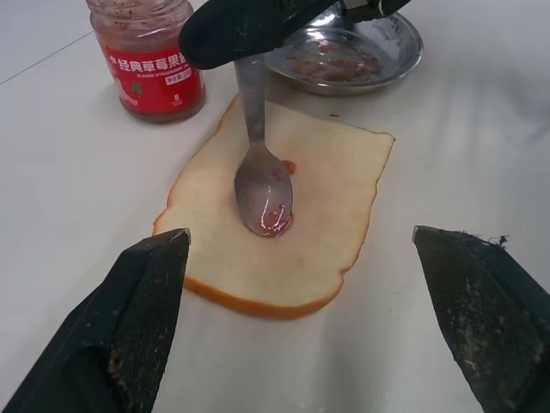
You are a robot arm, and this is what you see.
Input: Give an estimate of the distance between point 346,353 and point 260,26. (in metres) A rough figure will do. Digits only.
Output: 0.14
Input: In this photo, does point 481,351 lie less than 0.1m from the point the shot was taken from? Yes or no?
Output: Yes
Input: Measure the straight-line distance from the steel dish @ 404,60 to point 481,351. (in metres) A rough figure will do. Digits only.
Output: 0.24
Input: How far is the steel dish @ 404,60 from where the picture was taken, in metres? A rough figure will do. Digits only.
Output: 0.26
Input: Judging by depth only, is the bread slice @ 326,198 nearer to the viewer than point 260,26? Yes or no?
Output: No
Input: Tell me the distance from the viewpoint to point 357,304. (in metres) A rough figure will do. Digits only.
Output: 0.16
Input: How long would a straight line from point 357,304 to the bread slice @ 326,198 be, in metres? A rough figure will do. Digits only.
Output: 0.06
